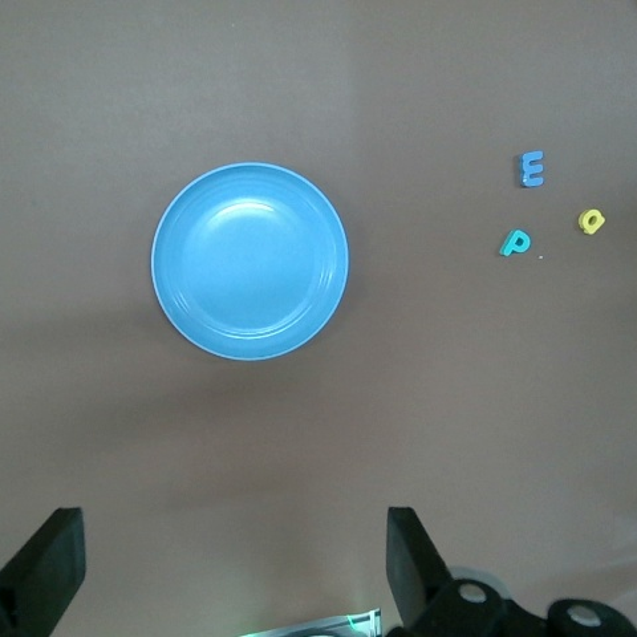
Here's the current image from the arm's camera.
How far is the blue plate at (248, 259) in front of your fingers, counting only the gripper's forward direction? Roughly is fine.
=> roughly 38 cm
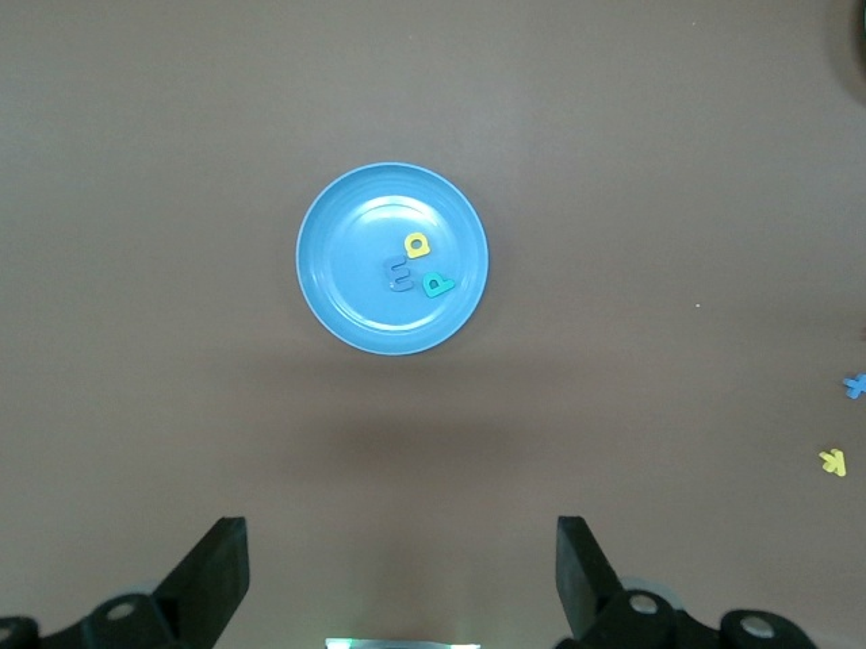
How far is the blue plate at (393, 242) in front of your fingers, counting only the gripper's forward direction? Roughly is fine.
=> roughly 40 cm
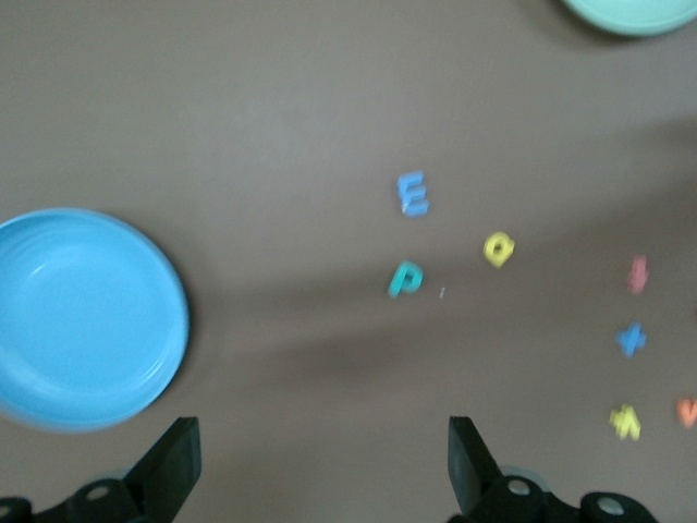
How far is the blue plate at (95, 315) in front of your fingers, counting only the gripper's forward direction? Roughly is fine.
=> roughly 23 cm
